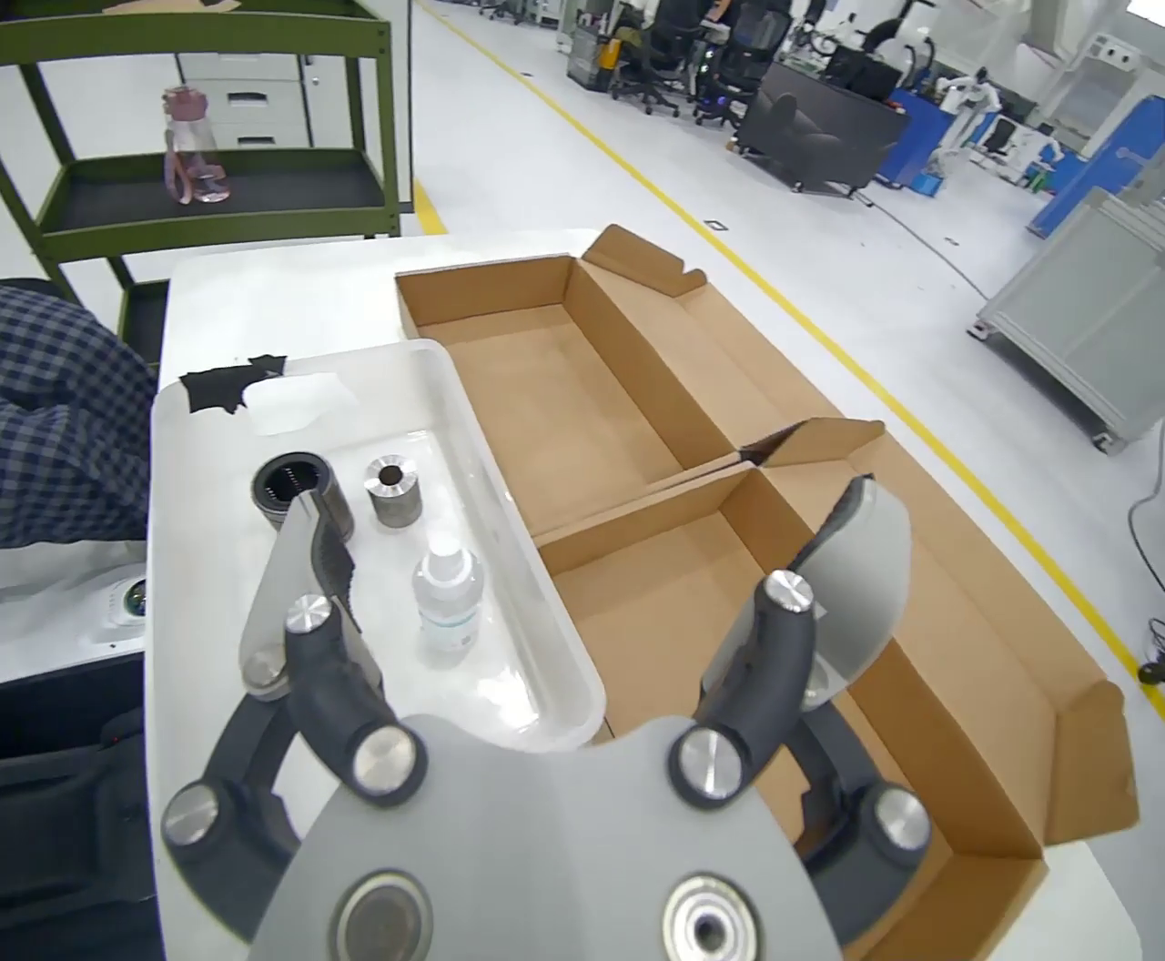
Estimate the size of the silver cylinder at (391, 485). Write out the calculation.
Actual size: about 5.9 cm
Opposite edges: (385, 456), (401, 527)
Apparent size = sqrt((401 - 385)^2 + (527 - 456)^2) = 73 px
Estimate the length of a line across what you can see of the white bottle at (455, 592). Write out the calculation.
Actual size: about 3.6 cm
Opposite edges: (414, 592), (482, 592)
Apparent size = 482 - 414 = 68 px
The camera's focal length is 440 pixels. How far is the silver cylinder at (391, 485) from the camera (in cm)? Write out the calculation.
Distance = focal length * actual size / apparent size = 440 * 5.9 / 73 = 35.6 cm
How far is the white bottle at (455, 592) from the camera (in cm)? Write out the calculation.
Distance = focal length * actual size / apparent size = 440 * 3.6 / 68 = 23.3 cm
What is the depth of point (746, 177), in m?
3.146
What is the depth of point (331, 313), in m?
0.491
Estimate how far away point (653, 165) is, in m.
2.818
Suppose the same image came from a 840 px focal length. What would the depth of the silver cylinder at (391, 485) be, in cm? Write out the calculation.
Distance = focal length * actual size / apparent size = 840 * 5.9 / 73 = 67.9 cm
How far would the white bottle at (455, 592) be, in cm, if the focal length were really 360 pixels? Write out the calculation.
Distance = focal length * actual size / apparent size = 360 * 3.6 / 68 = 19.1 cm
